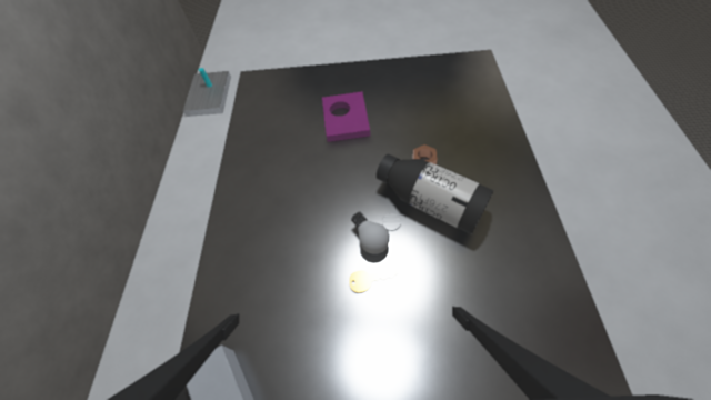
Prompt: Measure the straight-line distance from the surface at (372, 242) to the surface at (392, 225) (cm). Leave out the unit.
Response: 4.5

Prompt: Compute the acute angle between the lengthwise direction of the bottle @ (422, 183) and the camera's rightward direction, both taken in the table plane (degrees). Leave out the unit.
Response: 33

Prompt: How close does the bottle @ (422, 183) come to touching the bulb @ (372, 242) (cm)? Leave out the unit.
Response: 3.6

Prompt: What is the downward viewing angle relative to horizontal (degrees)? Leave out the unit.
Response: 57

